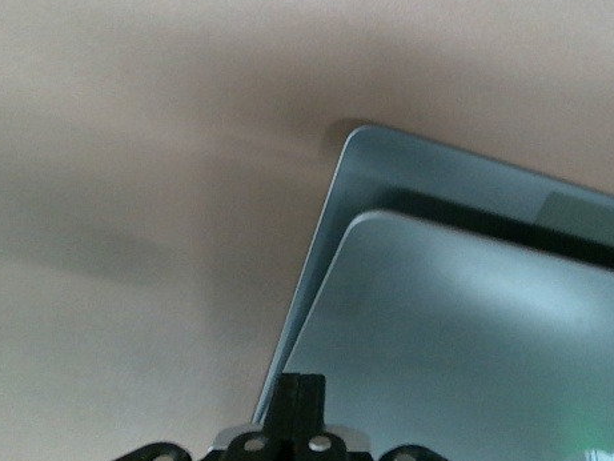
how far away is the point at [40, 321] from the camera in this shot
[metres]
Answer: 0.238 metres
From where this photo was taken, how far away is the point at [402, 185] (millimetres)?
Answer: 199 millimetres
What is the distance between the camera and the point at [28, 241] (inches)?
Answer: 8.6 inches
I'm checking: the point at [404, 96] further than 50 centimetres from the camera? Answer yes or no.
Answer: no
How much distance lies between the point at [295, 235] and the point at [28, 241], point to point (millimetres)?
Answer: 110 millimetres
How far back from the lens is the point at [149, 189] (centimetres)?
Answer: 20.7 centimetres
